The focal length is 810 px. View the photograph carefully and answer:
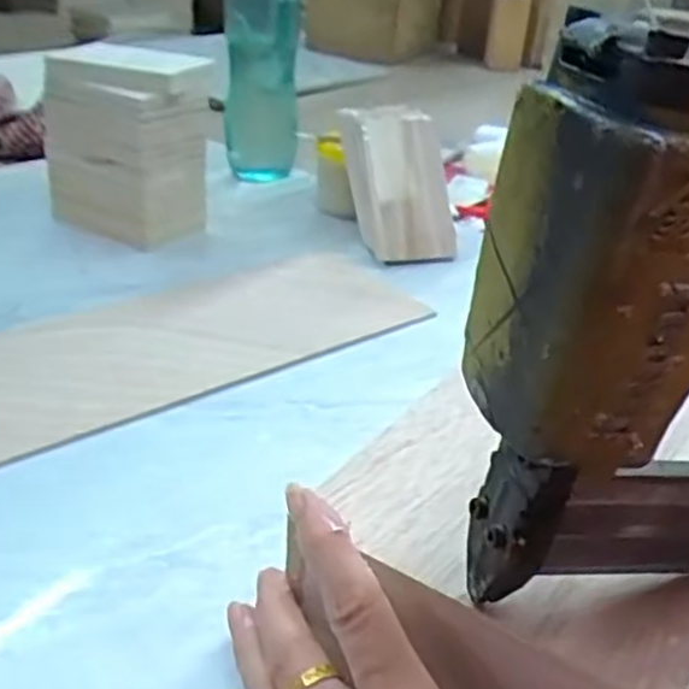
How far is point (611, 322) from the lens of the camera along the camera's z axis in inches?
7.38

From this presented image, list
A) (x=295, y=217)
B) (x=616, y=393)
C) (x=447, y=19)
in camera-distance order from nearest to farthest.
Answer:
(x=616, y=393) < (x=295, y=217) < (x=447, y=19)

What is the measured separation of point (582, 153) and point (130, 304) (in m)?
0.47

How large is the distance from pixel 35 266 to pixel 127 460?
29.3cm

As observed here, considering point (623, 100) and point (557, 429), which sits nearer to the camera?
point (623, 100)

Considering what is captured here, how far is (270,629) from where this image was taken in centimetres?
29.0

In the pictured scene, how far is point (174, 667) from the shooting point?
325 mm

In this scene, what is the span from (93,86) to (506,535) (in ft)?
1.84

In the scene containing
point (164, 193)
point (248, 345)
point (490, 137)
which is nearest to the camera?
point (248, 345)

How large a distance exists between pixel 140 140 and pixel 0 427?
0.29 metres

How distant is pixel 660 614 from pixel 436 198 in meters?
0.54

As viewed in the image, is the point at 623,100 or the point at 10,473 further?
the point at 10,473

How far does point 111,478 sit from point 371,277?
31.3 cm

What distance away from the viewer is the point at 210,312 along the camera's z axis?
59.6cm

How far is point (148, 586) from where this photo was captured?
36.4 centimetres

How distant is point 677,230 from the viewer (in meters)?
0.18

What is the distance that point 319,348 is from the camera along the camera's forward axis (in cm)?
55.8

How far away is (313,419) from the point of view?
489 millimetres

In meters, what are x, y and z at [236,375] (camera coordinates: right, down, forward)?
(-0.070, 0.020, 0.525)

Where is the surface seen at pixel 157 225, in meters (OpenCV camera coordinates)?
(-0.162, -0.103, 0.701)

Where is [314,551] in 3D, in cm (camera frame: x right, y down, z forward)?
(-1.0, 6.7, 26.2)

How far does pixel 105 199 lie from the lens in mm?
700
